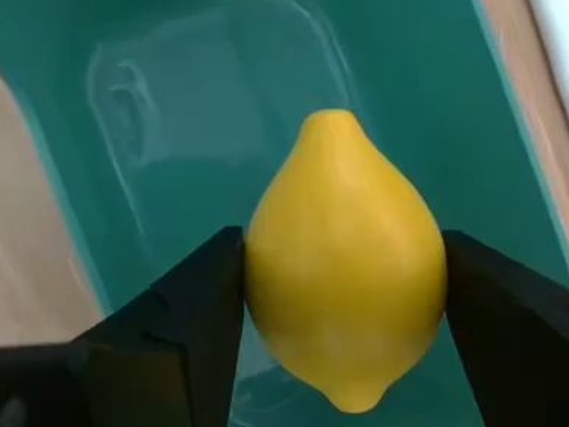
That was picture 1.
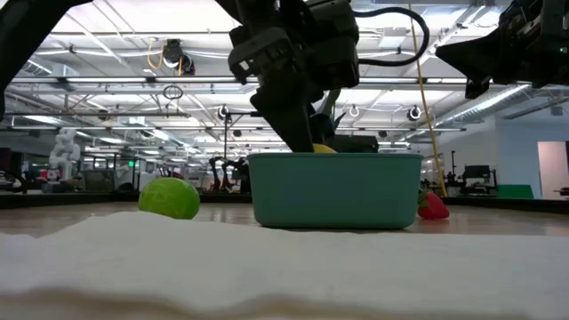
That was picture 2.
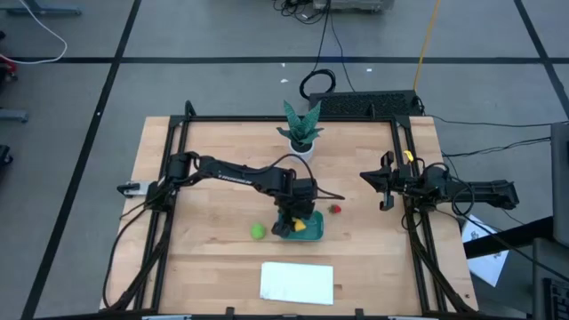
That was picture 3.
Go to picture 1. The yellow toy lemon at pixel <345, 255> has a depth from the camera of 9.1 centimeters.
